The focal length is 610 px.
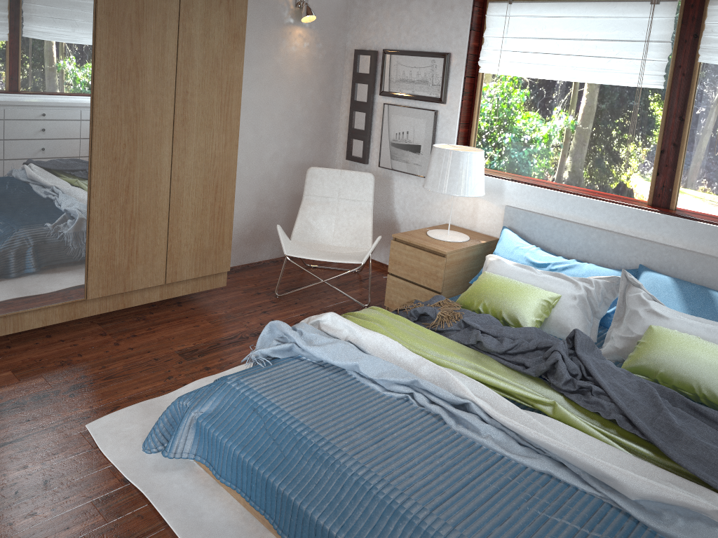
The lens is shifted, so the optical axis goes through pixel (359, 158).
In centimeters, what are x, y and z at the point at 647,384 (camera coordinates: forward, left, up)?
(232, -110, -86)

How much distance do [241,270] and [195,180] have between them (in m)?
1.21

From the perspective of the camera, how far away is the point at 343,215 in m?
4.45

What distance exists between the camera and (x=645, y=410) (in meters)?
2.16

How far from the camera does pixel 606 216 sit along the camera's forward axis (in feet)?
11.8

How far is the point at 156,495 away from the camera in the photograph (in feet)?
6.94

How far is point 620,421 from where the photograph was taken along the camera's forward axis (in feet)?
7.07

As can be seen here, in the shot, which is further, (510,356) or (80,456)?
(510,356)

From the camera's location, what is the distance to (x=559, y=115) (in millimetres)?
3931

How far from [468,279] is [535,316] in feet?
2.77

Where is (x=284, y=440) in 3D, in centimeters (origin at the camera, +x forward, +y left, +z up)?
(207, 25, -96)

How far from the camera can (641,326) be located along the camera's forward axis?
2.85m

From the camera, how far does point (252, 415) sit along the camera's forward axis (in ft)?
7.21

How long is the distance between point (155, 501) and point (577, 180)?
9.58 ft

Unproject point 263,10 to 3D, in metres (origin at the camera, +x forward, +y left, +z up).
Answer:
(4.38, 0.69, 1.06)

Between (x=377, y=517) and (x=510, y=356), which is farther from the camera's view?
(x=510, y=356)

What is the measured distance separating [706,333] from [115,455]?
2.52 metres

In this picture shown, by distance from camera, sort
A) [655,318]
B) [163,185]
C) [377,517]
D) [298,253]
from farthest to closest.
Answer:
[298,253] → [163,185] → [655,318] → [377,517]

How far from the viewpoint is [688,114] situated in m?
3.39

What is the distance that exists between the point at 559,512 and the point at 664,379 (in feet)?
3.49

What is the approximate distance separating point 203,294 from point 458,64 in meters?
2.32

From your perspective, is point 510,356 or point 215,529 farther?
point 510,356

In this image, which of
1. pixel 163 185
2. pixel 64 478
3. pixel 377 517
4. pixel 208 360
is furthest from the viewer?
pixel 163 185
